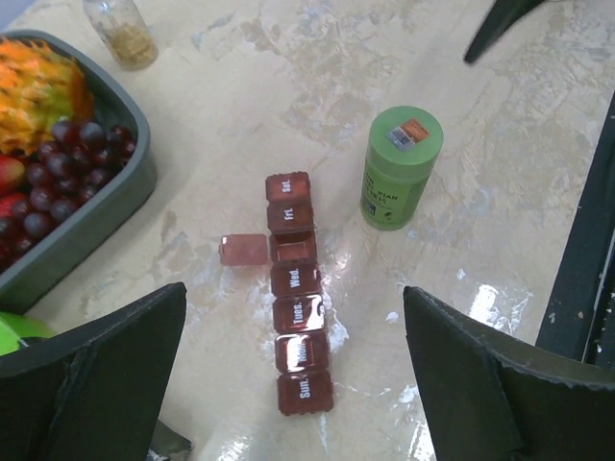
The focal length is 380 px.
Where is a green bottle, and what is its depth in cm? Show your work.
Position in the image: (406, 136)
Edges: (367, 155), (426, 180)
Size in pixels = √((426 - 367)² + (180 - 155)²) = 64 px
True size ≈ 4.5 cm
Distance = focal length × true size / size in pixels = 380 × 4.5 / 64 = 26.7 cm
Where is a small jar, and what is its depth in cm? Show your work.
Position in the image: (116, 19)
Edges: (102, 39), (142, 18)
Size in pixels = √((142 - 102)² + (39 - 18)²) = 45 px
True size ≈ 4.9 cm
Distance = focal length × true size / size in pixels = 380 × 4.9 / 45 = 41.4 cm
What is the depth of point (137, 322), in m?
0.107
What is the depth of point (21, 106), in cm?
31.3
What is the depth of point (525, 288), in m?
0.310
